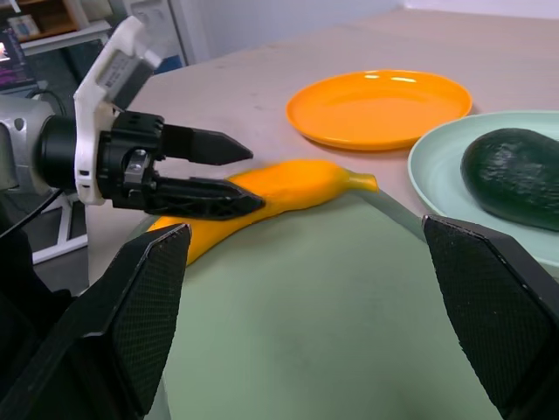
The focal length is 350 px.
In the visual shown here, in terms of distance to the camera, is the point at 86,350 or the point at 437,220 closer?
the point at 86,350

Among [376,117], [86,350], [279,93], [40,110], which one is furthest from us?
[279,93]

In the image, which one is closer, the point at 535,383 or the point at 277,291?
the point at 535,383

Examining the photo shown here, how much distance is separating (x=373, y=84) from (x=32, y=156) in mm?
398

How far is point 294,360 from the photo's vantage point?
178 mm

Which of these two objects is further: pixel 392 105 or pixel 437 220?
pixel 392 105

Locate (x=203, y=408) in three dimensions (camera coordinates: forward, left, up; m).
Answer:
(0.166, 0.034, -0.096)

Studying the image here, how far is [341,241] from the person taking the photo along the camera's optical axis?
0.238 meters

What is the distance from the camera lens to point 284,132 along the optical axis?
39.4 cm

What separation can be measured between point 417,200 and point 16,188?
10.76 inches

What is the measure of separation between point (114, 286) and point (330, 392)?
0.437 ft

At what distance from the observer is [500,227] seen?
220 mm

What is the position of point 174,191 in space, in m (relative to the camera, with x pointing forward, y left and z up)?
(0.210, 0.061, 0.011)

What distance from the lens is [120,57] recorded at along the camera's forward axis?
189 mm

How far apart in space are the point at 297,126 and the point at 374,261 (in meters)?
0.202

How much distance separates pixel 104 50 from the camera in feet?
0.621

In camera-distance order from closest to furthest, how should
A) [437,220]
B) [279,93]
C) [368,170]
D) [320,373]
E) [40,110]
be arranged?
[437,220] < [320,373] < [40,110] < [368,170] < [279,93]

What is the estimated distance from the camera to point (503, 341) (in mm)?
68

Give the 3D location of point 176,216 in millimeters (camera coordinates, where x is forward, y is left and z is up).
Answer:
(223, 63, -4)

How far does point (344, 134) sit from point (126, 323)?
1.096 ft

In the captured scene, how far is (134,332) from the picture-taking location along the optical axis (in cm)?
6.5

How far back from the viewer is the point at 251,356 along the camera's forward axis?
18.3 cm

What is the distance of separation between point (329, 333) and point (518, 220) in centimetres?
14.3
